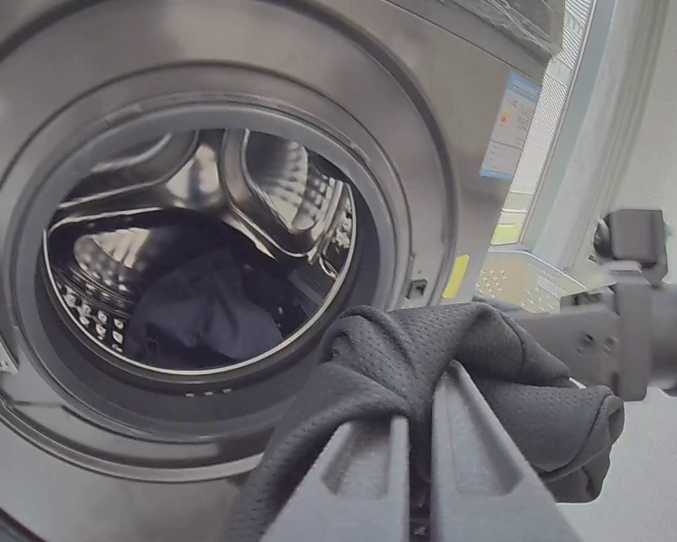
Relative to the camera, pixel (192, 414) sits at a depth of 36 centimetres.
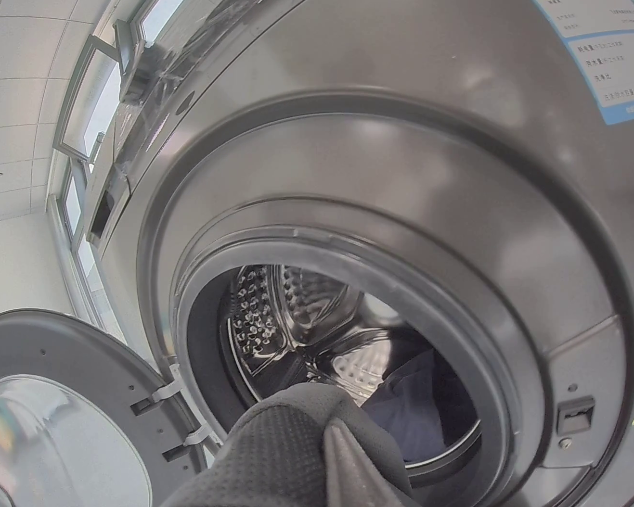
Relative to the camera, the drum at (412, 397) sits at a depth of 29 centimetres.
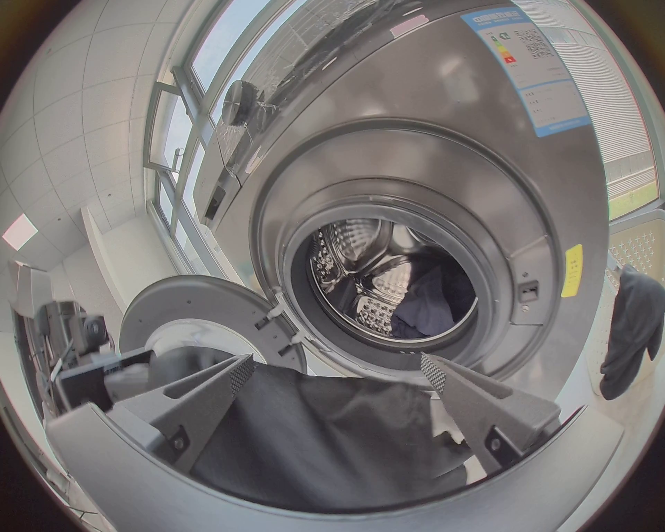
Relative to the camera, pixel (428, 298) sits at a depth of 36 centimetres.
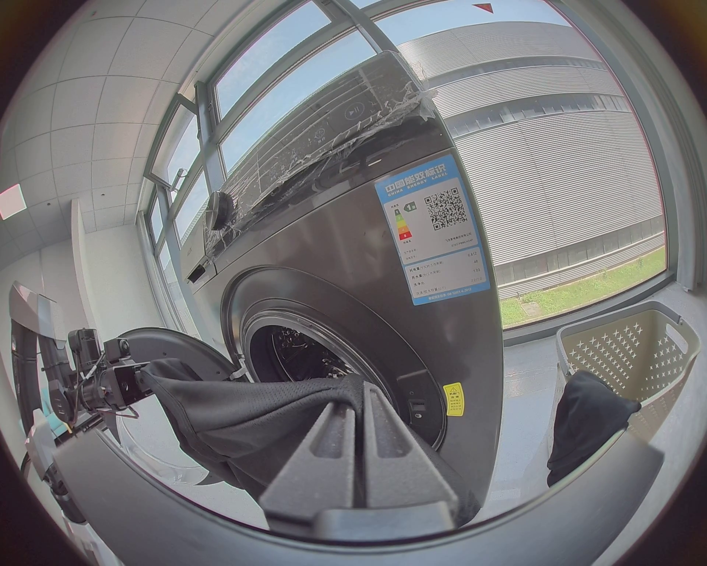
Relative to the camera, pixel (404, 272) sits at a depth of 16 centimetres.
